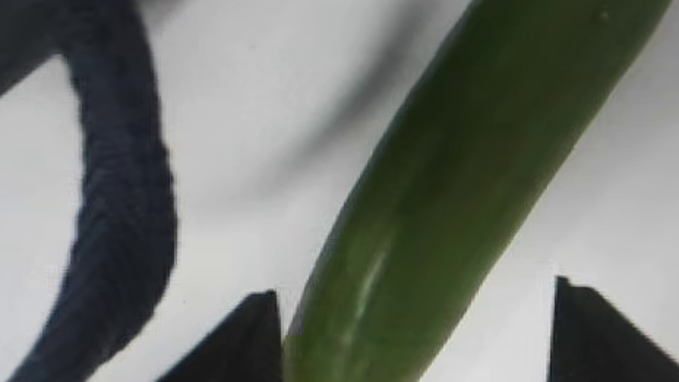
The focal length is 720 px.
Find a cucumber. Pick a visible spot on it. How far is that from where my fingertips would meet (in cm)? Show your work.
Where the fingertips would meet: at (416, 342), depth ≈ 12.1 cm
Cucumber: at (531, 60), depth ≈ 16.8 cm
Forward = object depth - fingertip depth = 16.8 - 12.1 = 4.7 cm
Right of the fingertips ≈ 2.7 cm
Down from the fingertips ≈ -5.6 cm
Distance = √(forward² + right² + down²) = √(4.7² + 2.7² + (-5.6)²) = 7.8 cm
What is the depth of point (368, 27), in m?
0.211
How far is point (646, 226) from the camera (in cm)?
20.9
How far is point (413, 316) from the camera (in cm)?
18.3
